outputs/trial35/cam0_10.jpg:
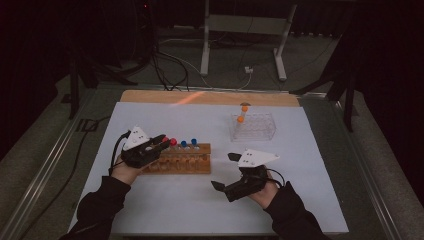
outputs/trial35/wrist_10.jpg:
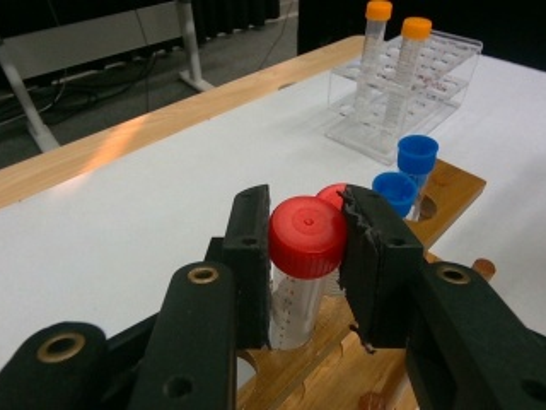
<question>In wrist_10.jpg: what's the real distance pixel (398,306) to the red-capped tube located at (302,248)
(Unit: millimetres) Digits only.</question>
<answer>25</answer>
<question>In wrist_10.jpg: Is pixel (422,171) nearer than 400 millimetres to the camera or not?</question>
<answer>Yes.</answer>
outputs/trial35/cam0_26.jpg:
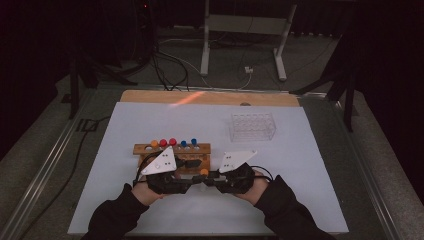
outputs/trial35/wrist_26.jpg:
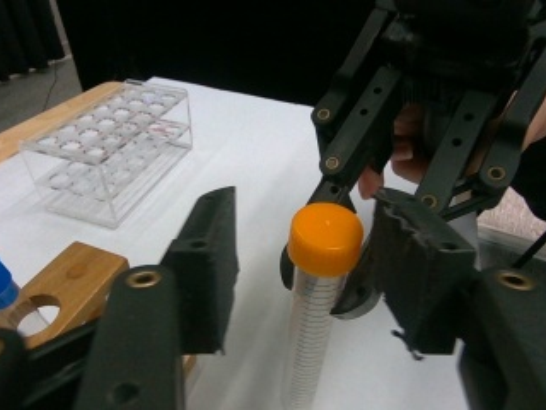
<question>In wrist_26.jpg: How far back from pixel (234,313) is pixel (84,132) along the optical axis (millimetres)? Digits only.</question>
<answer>42</answer>
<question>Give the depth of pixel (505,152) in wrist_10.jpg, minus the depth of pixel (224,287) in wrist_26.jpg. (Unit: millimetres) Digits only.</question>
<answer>274</answer>
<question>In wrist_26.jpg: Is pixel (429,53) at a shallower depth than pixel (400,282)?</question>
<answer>No.</answer>
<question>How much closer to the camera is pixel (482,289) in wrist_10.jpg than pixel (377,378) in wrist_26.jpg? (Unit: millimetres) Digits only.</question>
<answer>172</answer>
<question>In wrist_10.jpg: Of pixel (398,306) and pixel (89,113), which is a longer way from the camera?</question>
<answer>pixel (89,113)</answer>
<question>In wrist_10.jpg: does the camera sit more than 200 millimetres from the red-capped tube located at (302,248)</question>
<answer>No.</answer>
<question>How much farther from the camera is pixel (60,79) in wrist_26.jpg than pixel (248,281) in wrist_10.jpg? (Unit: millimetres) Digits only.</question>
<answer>2118</answer>
